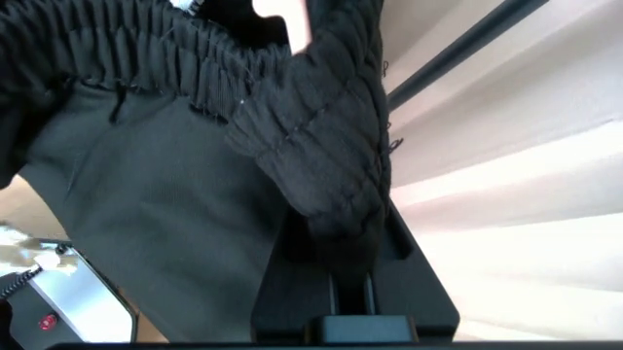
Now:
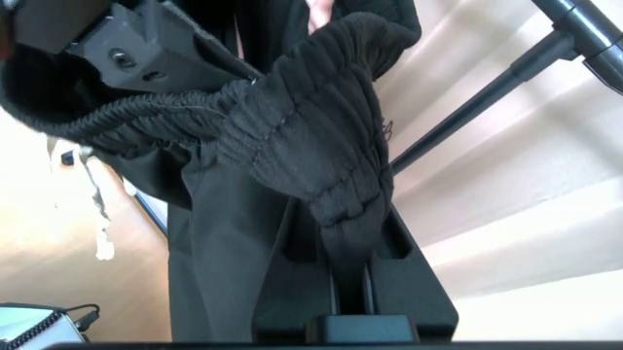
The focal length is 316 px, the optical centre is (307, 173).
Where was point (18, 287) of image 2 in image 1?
[27, 218]
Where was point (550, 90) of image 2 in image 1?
out of view
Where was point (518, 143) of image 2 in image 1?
[585, 44]
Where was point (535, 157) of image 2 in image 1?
[607, 62]
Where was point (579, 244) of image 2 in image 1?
out of view
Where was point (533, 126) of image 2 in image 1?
[617, 17]
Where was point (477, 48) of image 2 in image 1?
out of view
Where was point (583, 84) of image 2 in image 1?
out of view
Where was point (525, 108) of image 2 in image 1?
out of view
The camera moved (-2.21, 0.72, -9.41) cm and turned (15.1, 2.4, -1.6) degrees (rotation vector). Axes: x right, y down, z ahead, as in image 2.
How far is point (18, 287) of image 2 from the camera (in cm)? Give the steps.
Same point in image 1: (27, 218)
Lens distortion: small
Without the rotation = (27, 218) rotated by (-15.1, -2.4, 1.6) degrees = (-23, 303)
Parallax in x = -23 - 18 = -41 px
Pixels from centre = -23 - 307 = -330 px
Depth = (focal length × move right - pixels from centre × move ahead) / parallax = (316 × (-2.21) - (-330) × (-9.41)) / (-41) = (-698.36 - 3105.3) / (-41) = -3803.66 / (-41) = 92.8 cm
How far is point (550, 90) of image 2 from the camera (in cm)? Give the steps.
Same point in image 1: out of view, so can't triangulate
Depth ≈ 44.7 cm
